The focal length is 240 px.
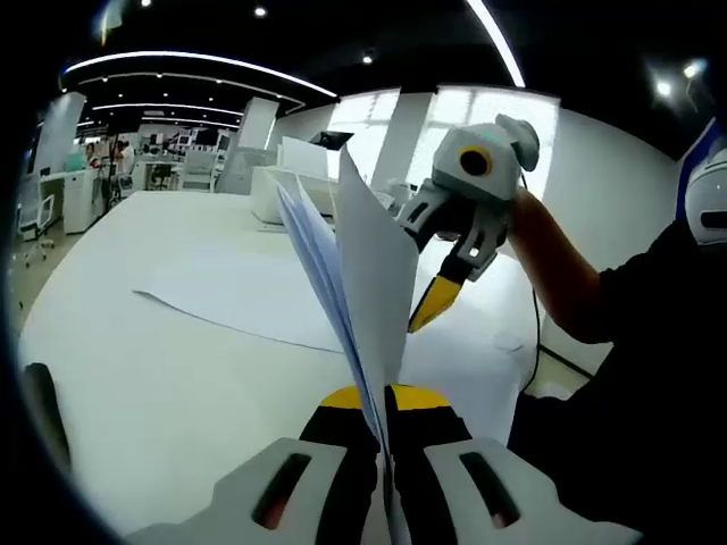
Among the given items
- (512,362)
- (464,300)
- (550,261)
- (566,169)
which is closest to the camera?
(550,261)

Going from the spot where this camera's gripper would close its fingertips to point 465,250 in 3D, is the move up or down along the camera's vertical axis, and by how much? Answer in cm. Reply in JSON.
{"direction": "up", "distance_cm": 6.8}

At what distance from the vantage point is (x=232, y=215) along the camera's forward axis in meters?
0.576

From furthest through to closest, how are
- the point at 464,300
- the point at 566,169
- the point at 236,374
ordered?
the point at 566,169, the point at 464,300, the point at 236,374

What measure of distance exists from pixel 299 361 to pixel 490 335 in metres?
0.290

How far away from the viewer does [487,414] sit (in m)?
0.181

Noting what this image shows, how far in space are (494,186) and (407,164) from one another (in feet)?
10.426

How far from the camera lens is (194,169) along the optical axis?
202.7cm

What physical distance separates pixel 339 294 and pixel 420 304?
93 millimetres

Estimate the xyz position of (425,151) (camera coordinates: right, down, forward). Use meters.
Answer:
(0.608, -1.606, 2.860)

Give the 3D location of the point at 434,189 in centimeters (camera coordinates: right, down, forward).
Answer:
(4.9, -7.5, 20.3)

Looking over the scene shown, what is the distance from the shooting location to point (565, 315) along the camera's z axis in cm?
26.3

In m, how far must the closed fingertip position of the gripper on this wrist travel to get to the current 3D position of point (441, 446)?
0.073

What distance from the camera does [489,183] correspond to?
0.544 ft

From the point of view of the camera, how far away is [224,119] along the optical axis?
4.712 m

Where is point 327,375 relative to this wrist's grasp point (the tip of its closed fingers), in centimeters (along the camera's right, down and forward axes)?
(-4.2, 3.8, 6.4)

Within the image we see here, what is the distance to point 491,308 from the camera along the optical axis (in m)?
0.468

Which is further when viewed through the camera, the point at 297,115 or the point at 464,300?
the point at 297,115

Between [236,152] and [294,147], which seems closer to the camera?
[294,147]

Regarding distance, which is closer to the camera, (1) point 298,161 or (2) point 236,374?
(2) point 236,374

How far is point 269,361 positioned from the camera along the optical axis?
0.588 feet

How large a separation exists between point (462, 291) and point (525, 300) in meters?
0.262

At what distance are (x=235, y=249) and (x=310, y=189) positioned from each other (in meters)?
0.290

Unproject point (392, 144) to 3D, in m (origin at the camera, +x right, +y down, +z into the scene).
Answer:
(0.186, -1.867, 3.152)

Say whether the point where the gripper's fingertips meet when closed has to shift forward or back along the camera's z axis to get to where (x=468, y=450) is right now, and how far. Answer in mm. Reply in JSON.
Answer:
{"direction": "back", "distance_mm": 74}

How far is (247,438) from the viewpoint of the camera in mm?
106

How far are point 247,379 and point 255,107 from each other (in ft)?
20.147
